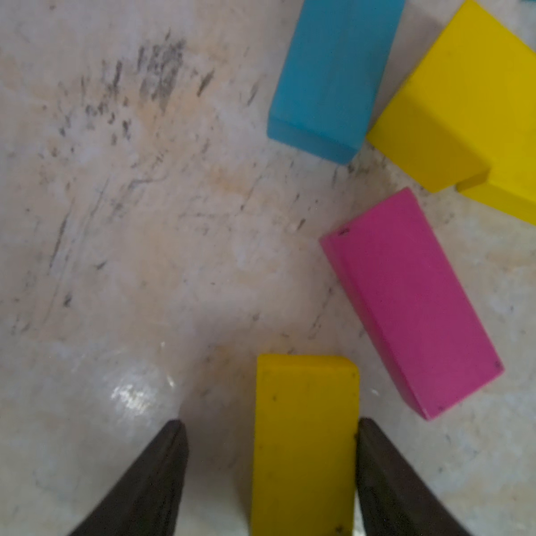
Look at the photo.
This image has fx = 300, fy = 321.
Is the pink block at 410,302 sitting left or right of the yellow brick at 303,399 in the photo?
right
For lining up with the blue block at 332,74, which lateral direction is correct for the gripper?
right
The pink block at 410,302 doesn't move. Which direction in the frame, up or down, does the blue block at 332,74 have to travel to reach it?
down
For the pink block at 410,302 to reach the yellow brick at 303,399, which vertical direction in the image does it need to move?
down
